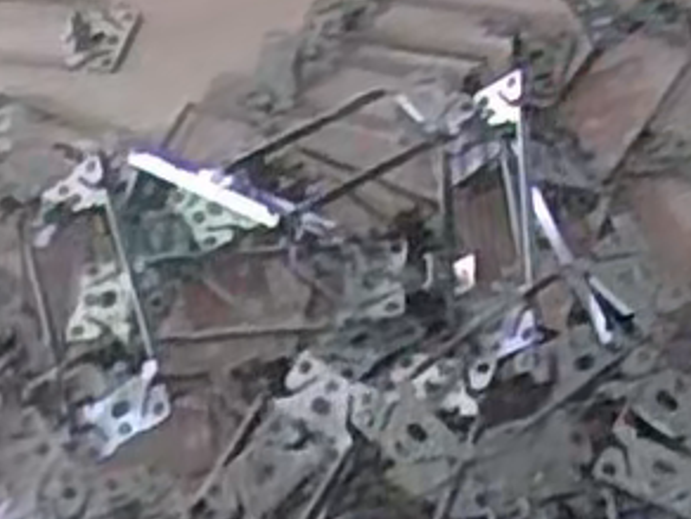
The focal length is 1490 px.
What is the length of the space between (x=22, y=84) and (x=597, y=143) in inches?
8.82

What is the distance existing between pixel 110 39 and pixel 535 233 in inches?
8.26

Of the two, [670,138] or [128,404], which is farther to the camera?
[670,138]

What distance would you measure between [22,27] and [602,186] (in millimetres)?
249

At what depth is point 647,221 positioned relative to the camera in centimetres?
50.6

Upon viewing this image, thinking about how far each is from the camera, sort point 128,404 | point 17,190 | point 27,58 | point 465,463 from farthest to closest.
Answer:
point 27,58, point 17,190, point 128,404, point 465,463

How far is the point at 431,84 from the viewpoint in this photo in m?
0.523

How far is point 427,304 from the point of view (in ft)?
1.569

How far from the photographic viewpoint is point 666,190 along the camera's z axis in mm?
512

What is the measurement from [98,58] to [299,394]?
20.6cm

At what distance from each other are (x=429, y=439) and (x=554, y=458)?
0.037 meters

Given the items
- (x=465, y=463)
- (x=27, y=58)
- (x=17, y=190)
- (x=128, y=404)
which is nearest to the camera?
(x=465, y=463)

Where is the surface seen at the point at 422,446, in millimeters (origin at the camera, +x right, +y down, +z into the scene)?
(22, 53, 423)

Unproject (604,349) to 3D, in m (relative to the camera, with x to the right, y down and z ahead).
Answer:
(0.078, 0.027, 0.444)

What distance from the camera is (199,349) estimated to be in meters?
0.495

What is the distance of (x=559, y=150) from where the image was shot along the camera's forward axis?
20.09 inches

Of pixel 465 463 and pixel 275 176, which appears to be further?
pixel 275 176

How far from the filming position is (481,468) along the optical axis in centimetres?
41.6

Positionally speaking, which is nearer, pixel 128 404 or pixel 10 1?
pixel 128 404

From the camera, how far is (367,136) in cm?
54.0

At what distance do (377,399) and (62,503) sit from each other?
97 millimetres

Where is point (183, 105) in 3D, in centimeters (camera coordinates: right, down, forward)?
(-6.1, -5.8, 56.3)

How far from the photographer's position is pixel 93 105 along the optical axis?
0.568m
